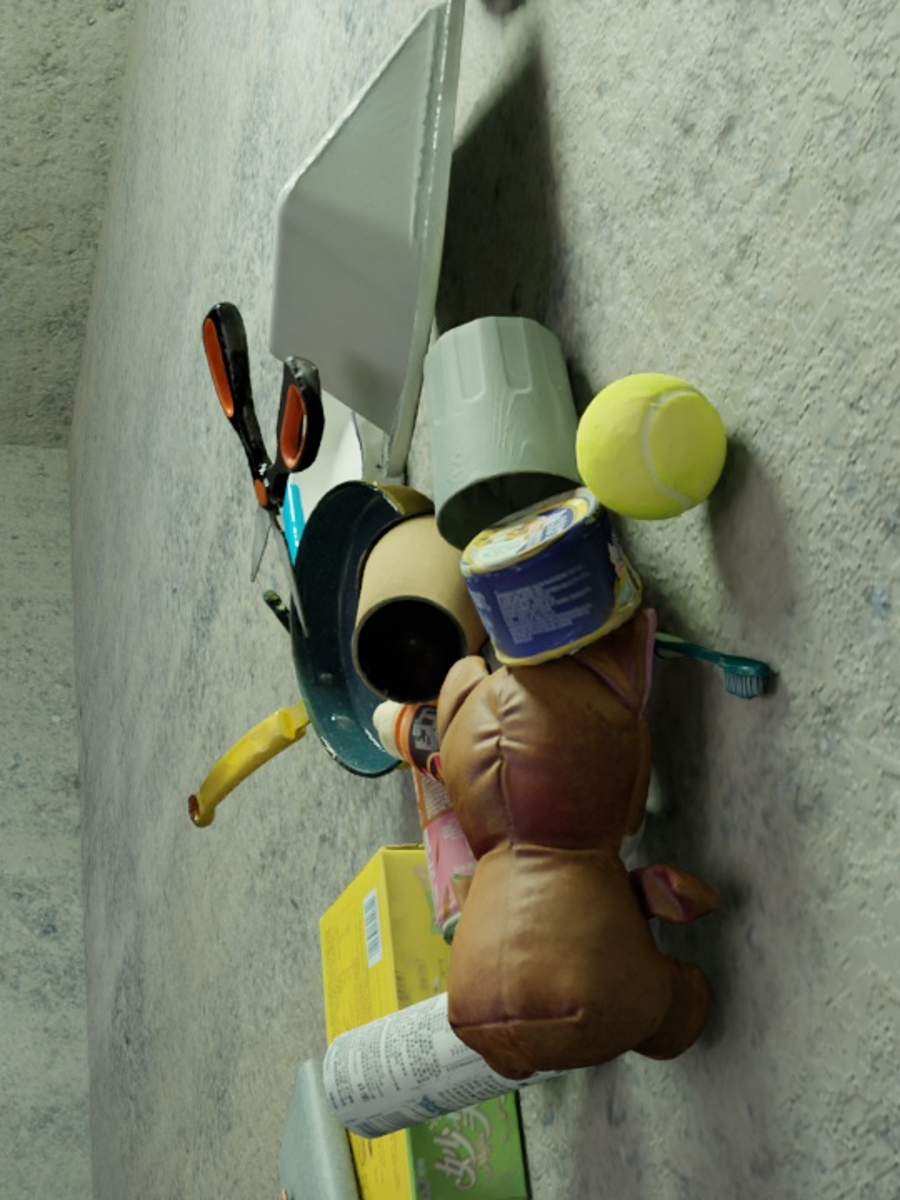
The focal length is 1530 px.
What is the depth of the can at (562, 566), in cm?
71.5
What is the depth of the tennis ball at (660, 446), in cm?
67.3
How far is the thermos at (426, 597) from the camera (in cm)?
85.3
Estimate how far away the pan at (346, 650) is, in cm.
106.7
